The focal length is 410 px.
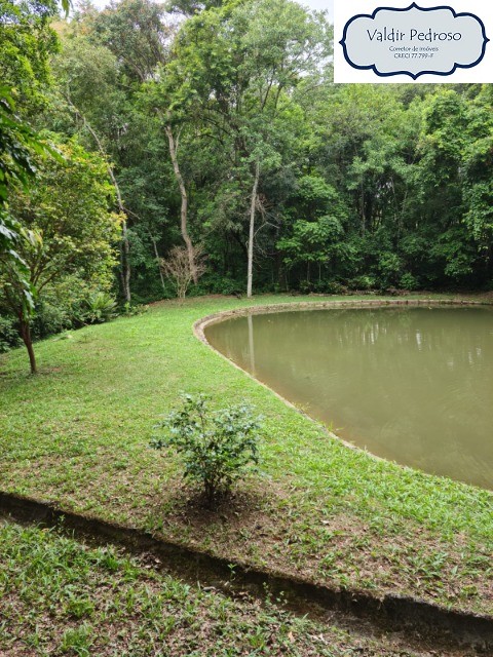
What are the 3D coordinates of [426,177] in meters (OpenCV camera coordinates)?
(7.56, -6.35, 17.05)

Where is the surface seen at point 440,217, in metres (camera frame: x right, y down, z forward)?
(9.27, -5.33, 19.47)

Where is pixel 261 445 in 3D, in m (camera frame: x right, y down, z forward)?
(0.15, 1.15, 4.03)

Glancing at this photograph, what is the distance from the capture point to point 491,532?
274 cm

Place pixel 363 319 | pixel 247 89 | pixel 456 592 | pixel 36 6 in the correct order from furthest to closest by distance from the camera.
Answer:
pixel 247 89 → pixel 363 319 → pixel 36 6 → pixel 456 592

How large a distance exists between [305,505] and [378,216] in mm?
22069

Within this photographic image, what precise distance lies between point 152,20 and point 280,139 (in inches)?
324

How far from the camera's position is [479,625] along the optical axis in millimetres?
2084

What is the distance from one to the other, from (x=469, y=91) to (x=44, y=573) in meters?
22.6

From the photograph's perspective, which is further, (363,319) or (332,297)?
(332,297)

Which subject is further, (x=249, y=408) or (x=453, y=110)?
(x=453, y=110)

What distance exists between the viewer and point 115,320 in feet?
48.1

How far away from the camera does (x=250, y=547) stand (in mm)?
2590

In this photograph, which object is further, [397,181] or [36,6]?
[397,181]

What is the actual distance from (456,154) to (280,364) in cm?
1284

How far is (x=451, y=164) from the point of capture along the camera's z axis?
54.6ft

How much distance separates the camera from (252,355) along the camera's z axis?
31.7 feet

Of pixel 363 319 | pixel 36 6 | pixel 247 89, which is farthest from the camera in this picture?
pixel 247 89

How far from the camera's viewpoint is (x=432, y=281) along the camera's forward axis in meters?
19.9

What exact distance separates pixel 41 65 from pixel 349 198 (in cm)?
1595

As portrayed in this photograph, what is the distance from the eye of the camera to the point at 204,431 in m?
2.91

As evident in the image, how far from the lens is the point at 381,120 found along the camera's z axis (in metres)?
21.2

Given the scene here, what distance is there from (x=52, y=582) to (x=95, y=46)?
1898 cm
